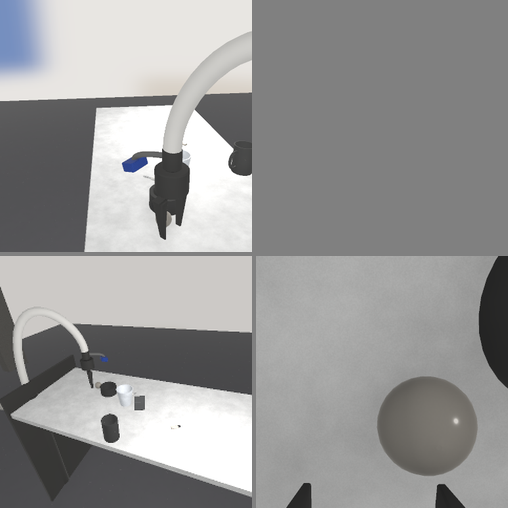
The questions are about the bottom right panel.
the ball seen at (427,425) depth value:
13.3 centimeters
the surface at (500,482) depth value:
19.3 centimeters
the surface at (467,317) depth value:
16.5 centimeters
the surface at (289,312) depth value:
15.5 centimeters
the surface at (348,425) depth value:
17.4 centimeters
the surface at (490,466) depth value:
18.9 centimeters
